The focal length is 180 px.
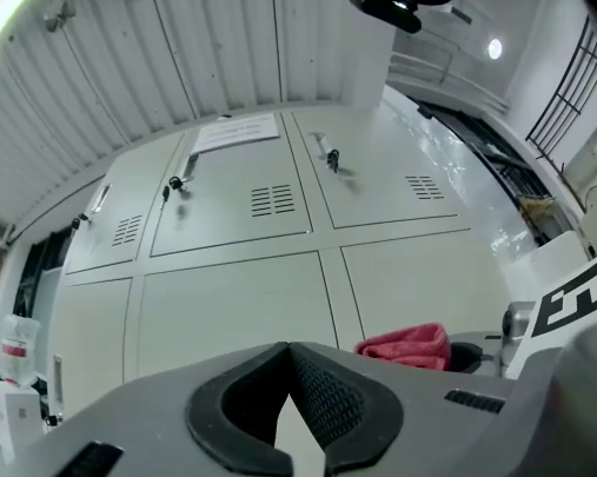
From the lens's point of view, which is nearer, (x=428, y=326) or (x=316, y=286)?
(x=428, y=326)

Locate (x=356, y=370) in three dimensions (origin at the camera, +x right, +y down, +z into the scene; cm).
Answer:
(2.7, 5.9, 6.7)

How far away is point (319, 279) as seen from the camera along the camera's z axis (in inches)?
8.34

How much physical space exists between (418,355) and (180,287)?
266 millimetres

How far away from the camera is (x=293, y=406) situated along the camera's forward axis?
13.7cm

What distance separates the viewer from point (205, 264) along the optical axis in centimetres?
22.1

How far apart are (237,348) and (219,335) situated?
2.6 centimetres

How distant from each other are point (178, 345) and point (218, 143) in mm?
418

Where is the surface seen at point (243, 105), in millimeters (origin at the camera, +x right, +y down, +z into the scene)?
(-422, -1088, 1234)

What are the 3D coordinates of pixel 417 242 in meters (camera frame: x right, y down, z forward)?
(0.177, 0.003, 0.242)

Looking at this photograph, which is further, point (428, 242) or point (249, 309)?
point (428, 242)

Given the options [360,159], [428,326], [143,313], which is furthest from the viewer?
[360,159]

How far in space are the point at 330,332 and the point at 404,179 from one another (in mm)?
304

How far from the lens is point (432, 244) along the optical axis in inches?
9.46

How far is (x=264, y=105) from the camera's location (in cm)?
127.0

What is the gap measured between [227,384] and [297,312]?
0.143 metres

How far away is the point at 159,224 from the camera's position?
10.18 inches

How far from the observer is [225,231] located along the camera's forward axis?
24.9 centimetres

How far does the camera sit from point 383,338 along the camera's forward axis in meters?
0.122

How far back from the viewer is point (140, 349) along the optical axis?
155 mm

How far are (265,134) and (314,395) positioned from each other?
45.4 centimetres

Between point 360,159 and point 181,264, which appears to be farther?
point 360,159

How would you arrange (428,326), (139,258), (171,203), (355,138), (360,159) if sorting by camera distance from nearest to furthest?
(428,326), (139,258), (171,203), (360,159), (355,138)
